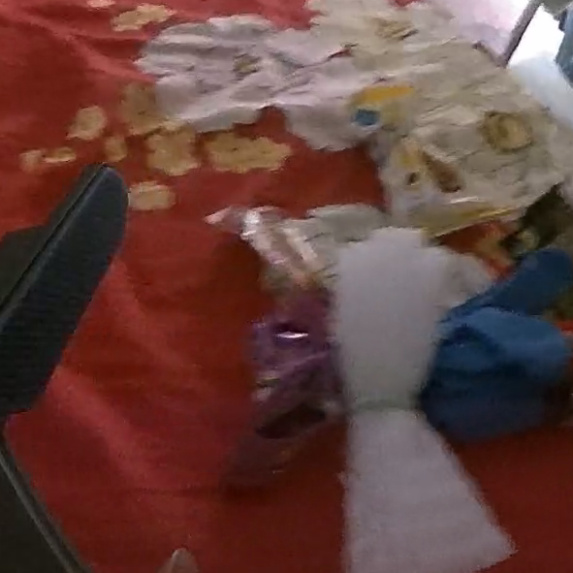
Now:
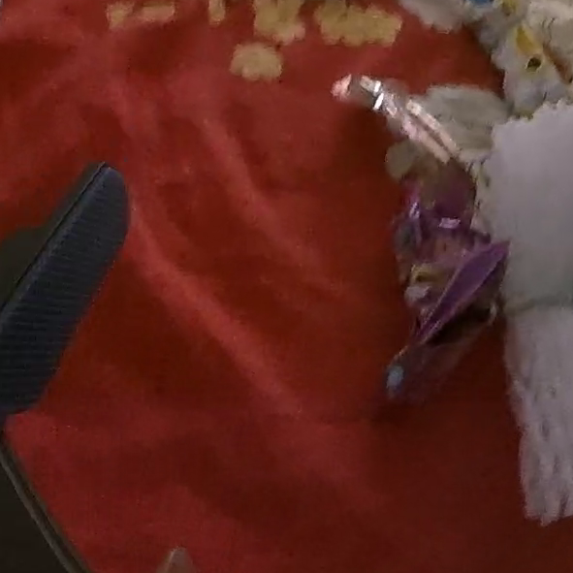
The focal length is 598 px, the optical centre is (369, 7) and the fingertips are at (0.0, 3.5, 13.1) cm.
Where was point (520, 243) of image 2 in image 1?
[354, 354]
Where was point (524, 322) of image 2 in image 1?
[360, 421]
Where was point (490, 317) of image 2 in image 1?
[328, 416]
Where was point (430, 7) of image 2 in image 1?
[320, 130]
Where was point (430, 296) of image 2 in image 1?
[271, 398]
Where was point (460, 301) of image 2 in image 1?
[283, 406]
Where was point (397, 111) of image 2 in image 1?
[265, 237]
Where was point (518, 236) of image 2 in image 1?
[355, 348]
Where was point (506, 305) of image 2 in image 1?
[348, 406]
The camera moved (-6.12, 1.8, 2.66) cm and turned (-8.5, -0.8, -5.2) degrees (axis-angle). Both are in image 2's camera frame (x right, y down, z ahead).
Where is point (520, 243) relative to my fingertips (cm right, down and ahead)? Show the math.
Match in image 1: (354, 354)
Lens distortion: too large to triangulate
Depth by eye: about 17.8 cm
Right of the camera: about 4.9 cm
Down from the camera: about 7.7 cm
From the fingertips = (right, down, depth) - fingertips = (4.9, 7.7, 17.8) - (0.0, 3.5, 13.1) = (4.9, 4.2, 4.7) cm
Would closing now pinch that exact spot? no
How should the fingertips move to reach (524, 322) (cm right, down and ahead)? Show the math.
Match in image 1: (360, 421)
Lens distortion: too large to triangulate
Depth by eye: about 16.3 cm
Right of the camera: about 4.8 cm
Down from the camera: about 9.8 cm
From the fingertips = (right, down, depth) - fingertips = (4.8, 9.8, 16.3) - (0.0, 3.5, 13.1) = (4.8, 6.3, 3.2) cm
Would closing now pinch that exact spot? no
